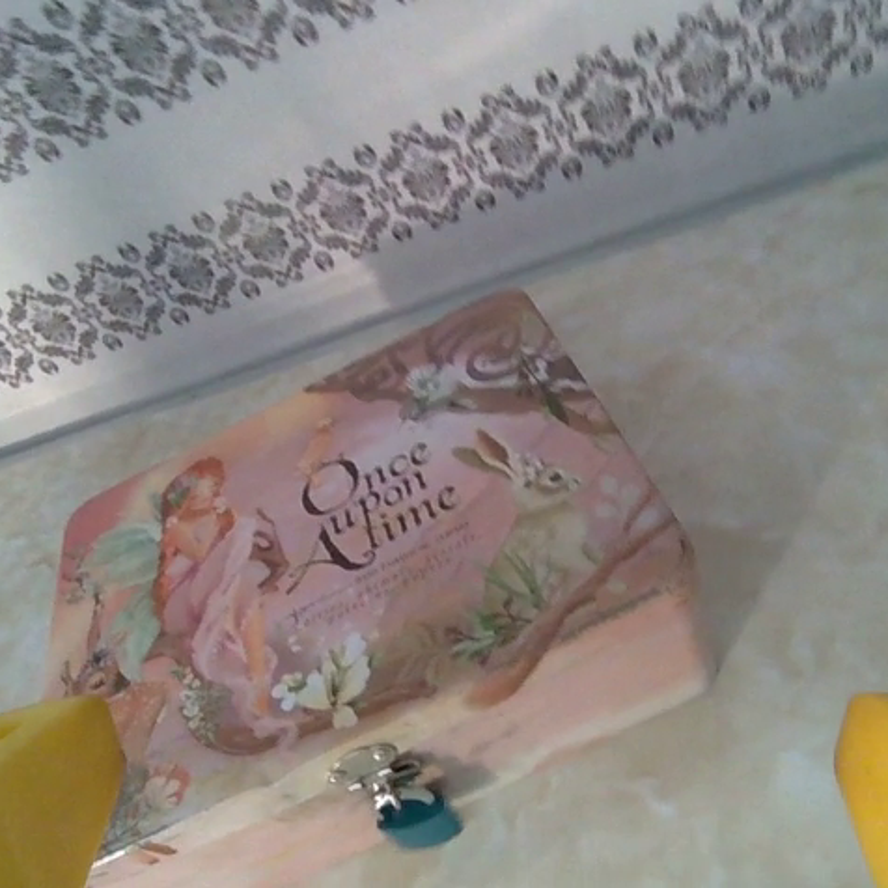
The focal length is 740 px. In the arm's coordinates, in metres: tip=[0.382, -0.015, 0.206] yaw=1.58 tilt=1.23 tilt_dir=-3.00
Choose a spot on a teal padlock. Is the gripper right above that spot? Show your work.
Teal padlock: at (415, 810)
Spot straight below the gripper: below the picture
Offset right in the picture ≈ -0.082 m
Offset up in the picture ≈ 0.046 m
Picture right, in the arm's axes = (cos(yaw), sin(yaw)) = (cos(1.58), sin(1.58)) = (-0.009, 1.000)
Picture up, in the arm's axes = (-sin(yaw), cos(yaw)) = (-1.000, -0.009)
Move = offset right · picture right + offset up · picture up = -0.082 · (-0.009, 1.000) + 0.046 · (-1.000, -0.009) = (-0.045, -0.082) m
New position = tip + move = (0.382, -0.015) + (-0.045, -0.082) = (0.337, -0.097) m
Length of the move = √((-0.045)² + (-0.082)²) = 0.094 m
Lined up (within 0.02 m)? 0.094 ≥ 0.02, so no
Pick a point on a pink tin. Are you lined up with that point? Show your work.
Pink tin: at (381, 541)
Spot straight below the gripper: below the picture
Offset right in the picture ≈ -0.077 m
Offset up in the picture ≈ 0.126 m
Picture right, in the arm's axes = (cos(yaw), sin(yaw)) = (cos(1.58), sin(1.58)) = (-0.009, 1.000)
Picture up, in the arm's axes = (-sin(yaw), cos(yaw)) = (-1.000, -0.009)
Move = offset right · picture right + offset up · picture up = -0.077 · (-0.009, 1.000) + 0.126 · (-1.000, -0.009) = (-0.125, -0.078) m
New position = tip + move = (0.382, -0.015) + (-0.125, -0.078) = (0.257, -0.093) m
Length of the move = √((-0.125)² + (-0.078)²) = 0.147 m
Lined up (within 0.02 m)? 0.147 ≥ 0.02, so no
